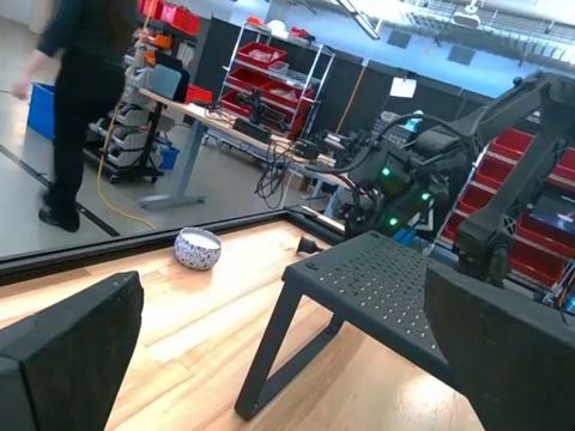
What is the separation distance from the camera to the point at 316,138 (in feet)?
8.18

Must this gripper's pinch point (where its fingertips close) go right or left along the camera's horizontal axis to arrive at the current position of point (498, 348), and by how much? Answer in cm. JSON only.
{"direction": "right", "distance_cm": 4.3}

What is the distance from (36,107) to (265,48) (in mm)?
2845

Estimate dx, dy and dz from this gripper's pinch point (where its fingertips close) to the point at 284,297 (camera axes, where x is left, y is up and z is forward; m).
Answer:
(0.003, -0.039, 0.171)

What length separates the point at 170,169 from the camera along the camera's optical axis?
3.56 m

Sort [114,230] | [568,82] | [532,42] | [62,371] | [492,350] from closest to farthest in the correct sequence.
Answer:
[62,371], [492,350], [568,82], [114,230], [532,42]

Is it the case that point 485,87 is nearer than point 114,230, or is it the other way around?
point 114,230

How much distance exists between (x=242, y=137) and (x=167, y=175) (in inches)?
57.94

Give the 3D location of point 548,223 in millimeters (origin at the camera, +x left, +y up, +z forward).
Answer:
(-2340, -71, 3698)

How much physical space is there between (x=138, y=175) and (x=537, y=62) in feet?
14.19

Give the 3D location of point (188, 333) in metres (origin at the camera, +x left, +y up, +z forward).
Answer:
(0.098, -0.117, 0.376)

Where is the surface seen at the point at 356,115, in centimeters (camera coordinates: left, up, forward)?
(-85.5, 126.0, 499.2)

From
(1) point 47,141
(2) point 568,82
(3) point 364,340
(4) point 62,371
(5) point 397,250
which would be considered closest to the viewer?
(4) point 62,371

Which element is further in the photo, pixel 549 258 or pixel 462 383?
pixel 549 258

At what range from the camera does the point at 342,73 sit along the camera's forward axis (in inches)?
198.18

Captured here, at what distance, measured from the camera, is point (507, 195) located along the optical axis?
674 millimetres

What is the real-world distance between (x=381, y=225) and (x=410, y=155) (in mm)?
111

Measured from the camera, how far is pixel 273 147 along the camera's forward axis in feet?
7.37

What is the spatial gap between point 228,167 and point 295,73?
1.53 m

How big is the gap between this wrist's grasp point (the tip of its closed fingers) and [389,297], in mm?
201

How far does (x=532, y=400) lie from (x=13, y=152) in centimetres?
339.8

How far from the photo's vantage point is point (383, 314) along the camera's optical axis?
26.2cm

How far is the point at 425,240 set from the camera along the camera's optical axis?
366.5 cm

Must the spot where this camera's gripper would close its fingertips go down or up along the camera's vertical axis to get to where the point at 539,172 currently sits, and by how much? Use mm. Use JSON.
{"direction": "up", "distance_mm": 88}

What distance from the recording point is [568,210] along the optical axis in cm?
362.8

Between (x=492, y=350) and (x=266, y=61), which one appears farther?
(x=266, y=61)

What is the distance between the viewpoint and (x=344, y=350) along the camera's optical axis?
464 millimetres
